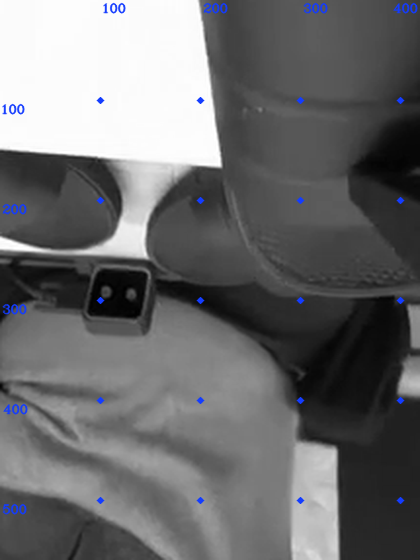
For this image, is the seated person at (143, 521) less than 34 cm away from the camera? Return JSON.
{"answer": false}

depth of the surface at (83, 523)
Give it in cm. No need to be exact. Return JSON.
{"answer_cm": 79}

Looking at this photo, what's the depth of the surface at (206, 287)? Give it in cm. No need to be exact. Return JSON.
{"answer_cm": 84}

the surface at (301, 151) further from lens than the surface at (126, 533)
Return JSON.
{"answer": false}

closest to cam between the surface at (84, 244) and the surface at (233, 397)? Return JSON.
{"answer": "surface at (84, 244)"}

